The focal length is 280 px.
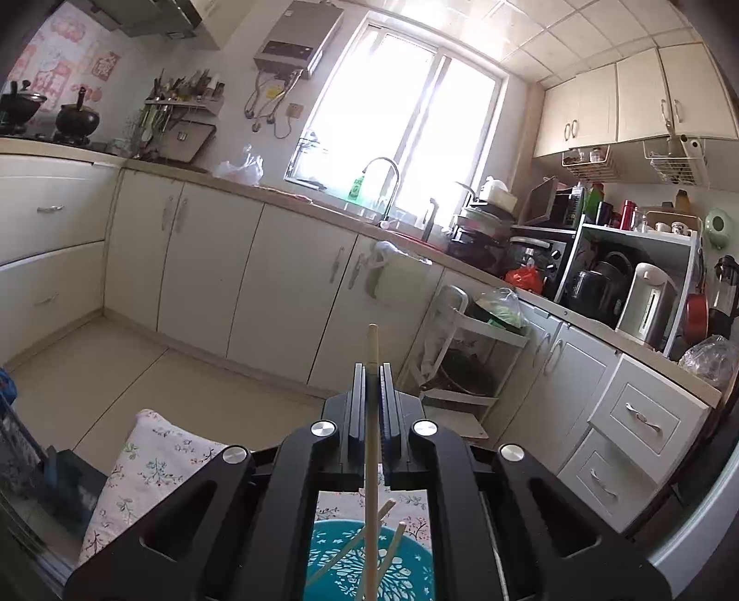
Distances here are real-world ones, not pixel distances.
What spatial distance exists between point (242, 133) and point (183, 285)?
0.95m

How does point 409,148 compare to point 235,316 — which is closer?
point 235,316

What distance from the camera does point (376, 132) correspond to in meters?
1.48

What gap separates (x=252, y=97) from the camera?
1.24 metres

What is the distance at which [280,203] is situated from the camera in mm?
969

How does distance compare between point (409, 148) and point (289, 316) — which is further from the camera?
point (409, 148)

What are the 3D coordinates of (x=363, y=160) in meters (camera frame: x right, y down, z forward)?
(-0.025, -0.813, 1.510)

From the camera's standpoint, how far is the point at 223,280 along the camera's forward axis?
101.5 cm

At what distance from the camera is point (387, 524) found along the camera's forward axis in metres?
0.29

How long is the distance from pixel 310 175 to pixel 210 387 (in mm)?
1222

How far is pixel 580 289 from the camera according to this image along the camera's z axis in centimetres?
95.8

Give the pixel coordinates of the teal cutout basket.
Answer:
[416,569]

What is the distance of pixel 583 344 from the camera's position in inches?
28.83

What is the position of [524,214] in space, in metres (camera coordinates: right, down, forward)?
(0.981, -0.536, 1.530)

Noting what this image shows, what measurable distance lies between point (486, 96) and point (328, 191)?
1.34 m

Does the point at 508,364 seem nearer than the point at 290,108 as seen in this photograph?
Yes

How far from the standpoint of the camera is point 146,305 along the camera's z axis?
990mm

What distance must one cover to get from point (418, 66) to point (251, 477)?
211.1cm

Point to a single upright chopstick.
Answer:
[372, 352]
